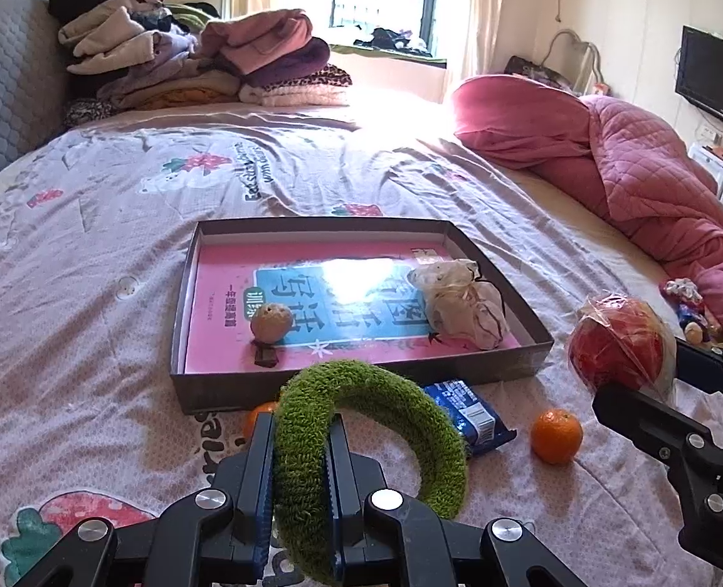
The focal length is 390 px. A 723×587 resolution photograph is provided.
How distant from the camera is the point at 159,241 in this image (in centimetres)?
37.9

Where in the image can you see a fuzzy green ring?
(303,458)

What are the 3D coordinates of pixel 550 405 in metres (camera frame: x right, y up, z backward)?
(0.163, -0.089, -0.290)

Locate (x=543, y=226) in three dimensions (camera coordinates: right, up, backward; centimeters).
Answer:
(30.3, 11.4, -58.4)

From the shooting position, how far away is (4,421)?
0.578 ft

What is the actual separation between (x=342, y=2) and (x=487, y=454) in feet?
12.149

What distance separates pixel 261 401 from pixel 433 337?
0.159 metres

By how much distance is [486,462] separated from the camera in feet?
0.772

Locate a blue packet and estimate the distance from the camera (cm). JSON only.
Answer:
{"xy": [472, 418], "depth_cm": 23.5}

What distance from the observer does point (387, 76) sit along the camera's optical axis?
267.5 cm

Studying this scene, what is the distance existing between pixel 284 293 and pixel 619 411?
29.3cm

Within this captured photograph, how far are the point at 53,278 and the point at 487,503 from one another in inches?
17.26

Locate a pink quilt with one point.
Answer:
[653, 189]

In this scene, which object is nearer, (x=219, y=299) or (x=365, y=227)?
(x=219, y=299)

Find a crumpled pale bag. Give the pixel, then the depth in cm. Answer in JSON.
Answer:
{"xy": [460, 301], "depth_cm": 32.5}

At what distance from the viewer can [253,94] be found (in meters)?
1.112

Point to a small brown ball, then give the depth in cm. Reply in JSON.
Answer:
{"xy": [271, 322], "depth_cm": 28.2}

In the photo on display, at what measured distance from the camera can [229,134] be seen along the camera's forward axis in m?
0.738

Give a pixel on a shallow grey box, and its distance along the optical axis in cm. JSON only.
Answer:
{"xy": [209, 384], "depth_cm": 22.7}

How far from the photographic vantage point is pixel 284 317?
288 millimetres

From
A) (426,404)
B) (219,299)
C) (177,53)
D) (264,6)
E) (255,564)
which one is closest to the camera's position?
(255,564)

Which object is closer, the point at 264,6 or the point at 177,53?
the point at 177,53

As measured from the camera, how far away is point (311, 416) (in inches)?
4.18
